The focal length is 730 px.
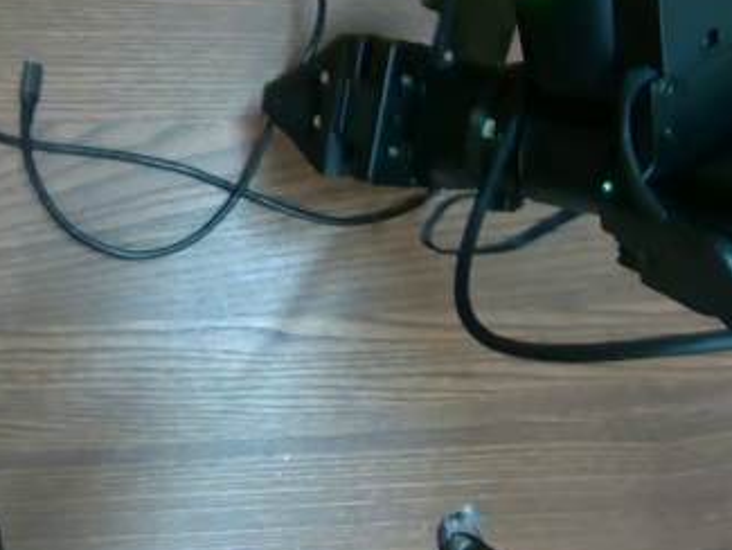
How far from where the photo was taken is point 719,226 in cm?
24.9

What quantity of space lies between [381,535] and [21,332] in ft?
0.816

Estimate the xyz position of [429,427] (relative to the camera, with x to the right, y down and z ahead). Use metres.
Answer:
(0.037, 0.095, 0.467)

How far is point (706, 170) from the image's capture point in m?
0.256

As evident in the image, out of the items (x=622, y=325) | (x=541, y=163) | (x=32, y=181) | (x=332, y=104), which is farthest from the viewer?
(x=622, y=325)

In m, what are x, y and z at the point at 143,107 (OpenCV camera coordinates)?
(-0.135, -0.101, 0.429)

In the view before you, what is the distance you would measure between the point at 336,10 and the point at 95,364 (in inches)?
10.52

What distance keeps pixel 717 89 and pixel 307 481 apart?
29.2cm

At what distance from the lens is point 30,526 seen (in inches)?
15.17

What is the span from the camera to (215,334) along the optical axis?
0.429 metres

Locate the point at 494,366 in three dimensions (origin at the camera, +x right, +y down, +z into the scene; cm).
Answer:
(7.8, 5.8, 48.4)

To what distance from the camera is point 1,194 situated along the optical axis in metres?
0.397

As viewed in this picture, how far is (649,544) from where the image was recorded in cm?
50.7

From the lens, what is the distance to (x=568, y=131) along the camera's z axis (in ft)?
0.995

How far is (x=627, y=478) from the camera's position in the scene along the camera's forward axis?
0.506 metres

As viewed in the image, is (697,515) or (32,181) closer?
(32,181)

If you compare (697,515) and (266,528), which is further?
(697,515)

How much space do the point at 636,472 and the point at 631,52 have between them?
32.9cm

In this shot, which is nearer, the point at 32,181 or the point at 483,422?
the point at 32,181

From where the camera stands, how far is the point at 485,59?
1.140 ft

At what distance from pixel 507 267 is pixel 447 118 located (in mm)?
174

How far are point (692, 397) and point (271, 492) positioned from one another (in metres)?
0.289

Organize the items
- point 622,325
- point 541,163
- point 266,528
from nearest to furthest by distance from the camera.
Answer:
point 541,163 → point 266,528 → point 622,325
